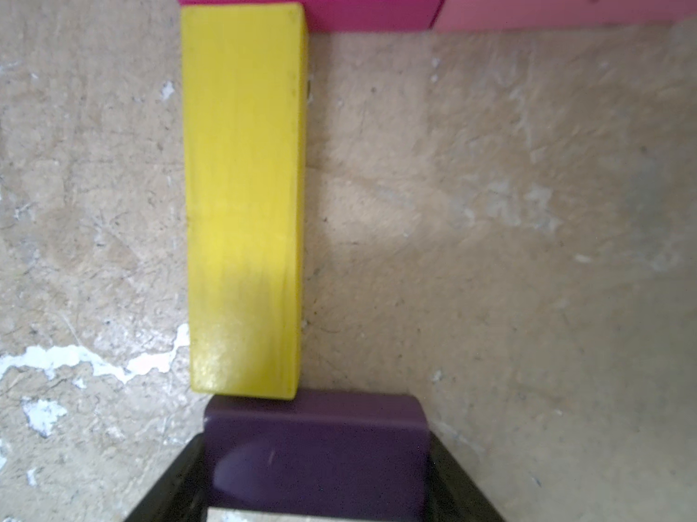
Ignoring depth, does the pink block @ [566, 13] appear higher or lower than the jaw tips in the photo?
In the photo, the pink block @ [566, 13] appears higher than the jaw tips.

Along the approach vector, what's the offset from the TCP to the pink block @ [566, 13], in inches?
Estimated 1.1 in.

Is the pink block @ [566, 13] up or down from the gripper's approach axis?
In the tool frame, the vertical direction toward the pink block @ [566, 13] is up.

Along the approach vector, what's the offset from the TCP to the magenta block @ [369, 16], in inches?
Estimated 1.2 in.

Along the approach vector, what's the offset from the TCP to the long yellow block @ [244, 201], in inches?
Estimated 0.5 in.

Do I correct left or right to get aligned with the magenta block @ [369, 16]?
Right, that's it.

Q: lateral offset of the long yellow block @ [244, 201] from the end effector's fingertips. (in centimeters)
Approximately 1.7 cm to the left.

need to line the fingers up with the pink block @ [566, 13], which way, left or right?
Right, judging by the image.

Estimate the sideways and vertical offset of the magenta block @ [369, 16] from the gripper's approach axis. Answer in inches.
The gripper should go 0.5 in to the right and 4.1 in up.

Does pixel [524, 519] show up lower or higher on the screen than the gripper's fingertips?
Pixel [524, 519] is lower in the image.

